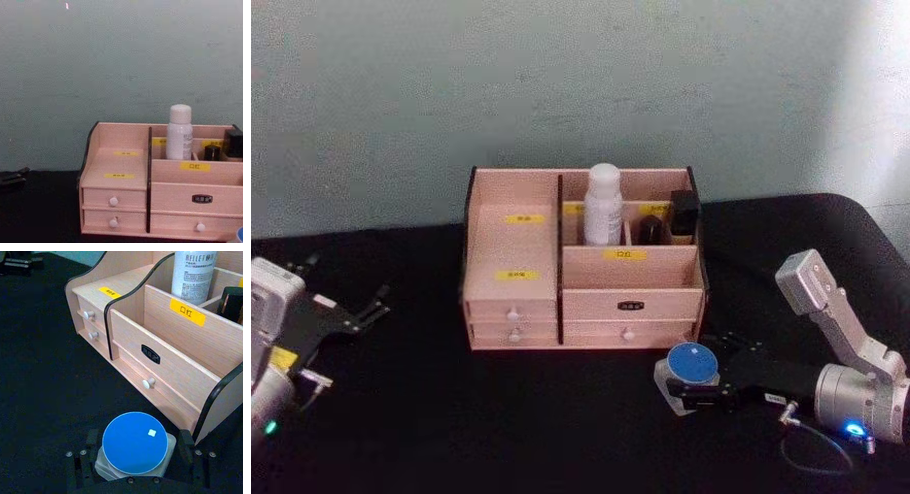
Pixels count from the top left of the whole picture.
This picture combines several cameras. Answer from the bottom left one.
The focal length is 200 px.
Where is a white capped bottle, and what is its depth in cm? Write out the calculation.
Position in the image: (194, 274)
Edges: (172, 274), (211, 278)
Size in pixels = √((211 − 172)² + (278 − 274)²) = 39 px
Actual size ≈ 4.4 cm
Depth = focal length × actual size ÷ size in pixels = 200 × 4.4 ÷ 39 = 22.6 cm
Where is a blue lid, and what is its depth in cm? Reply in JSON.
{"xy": [136, 442], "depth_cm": 15.9}
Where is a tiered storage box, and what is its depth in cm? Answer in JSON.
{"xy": [171, 367], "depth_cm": 19.7}
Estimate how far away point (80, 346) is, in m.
0.344
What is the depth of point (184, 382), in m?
0.192
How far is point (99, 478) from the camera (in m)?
0.190
